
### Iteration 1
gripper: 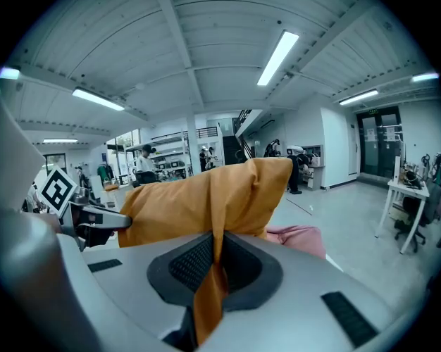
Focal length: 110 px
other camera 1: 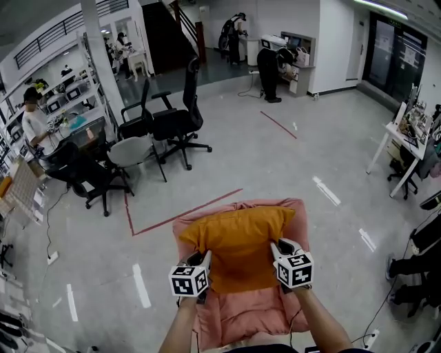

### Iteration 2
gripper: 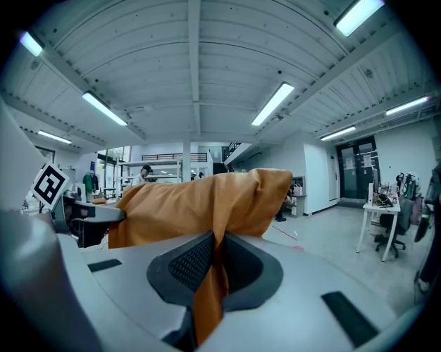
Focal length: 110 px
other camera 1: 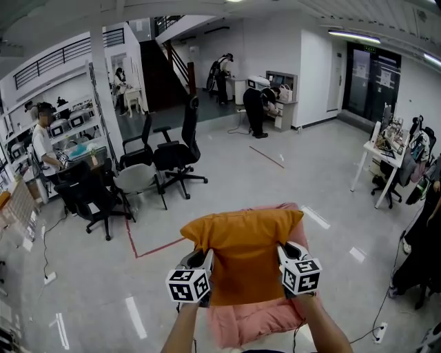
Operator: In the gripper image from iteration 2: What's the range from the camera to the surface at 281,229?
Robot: The z-distance from the camera to the surface at 281,229 is 7.3 feet.
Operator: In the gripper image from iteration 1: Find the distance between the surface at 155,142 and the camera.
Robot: From where the picture was taken, the surface at 155,142 is about 8.4 feet away.
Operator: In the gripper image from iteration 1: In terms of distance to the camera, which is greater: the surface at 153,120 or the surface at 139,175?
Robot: Out of the surface at 153,120 and the surface at 139,175, the one further from the camera is the surface at 153,120.
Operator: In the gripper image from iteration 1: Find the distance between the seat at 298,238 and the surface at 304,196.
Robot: Taking depth into account, the seat at 298,238 and the surface at 304,196 are 9.2 feet apart.
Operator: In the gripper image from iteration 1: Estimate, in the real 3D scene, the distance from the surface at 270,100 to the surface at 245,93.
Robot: The 3D distance between the surface at 270,100 and the surface at 245,93 comes to 2.5 feet.
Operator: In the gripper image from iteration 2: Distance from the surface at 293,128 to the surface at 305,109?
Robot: As the crow flies, the surface at 305,109 to the surface at 293,128 is 3.4 feet.
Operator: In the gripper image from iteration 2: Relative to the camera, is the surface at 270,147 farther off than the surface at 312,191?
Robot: yes
